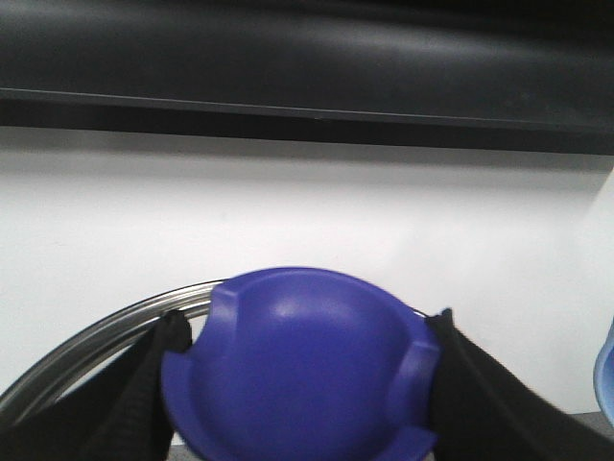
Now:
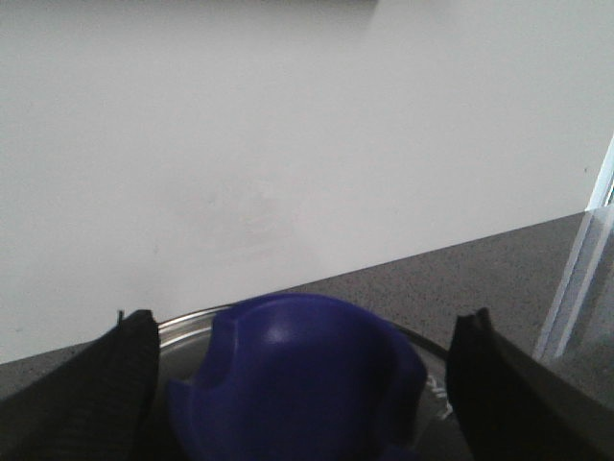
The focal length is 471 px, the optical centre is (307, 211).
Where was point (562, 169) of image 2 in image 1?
out of view
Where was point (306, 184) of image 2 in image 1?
[518, 333]
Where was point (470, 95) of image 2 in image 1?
out of view
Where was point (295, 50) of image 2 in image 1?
[523, 227]
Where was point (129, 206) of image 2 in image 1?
hidden
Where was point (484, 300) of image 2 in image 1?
out of view
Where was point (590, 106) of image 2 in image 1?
out of view
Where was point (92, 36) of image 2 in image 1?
[382, 218]
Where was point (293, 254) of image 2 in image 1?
hidden
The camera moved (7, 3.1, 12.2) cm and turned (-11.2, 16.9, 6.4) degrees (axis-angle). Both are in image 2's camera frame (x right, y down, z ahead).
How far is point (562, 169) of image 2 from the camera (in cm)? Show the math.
Same point in image 1: out of view, so can't triangulate
Estimated depth ≈ 59.8 cm
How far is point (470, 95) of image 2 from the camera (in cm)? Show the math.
Same point in image 1: out of view, so can't triangulate
Estimated depth ≈ 46.7 cm
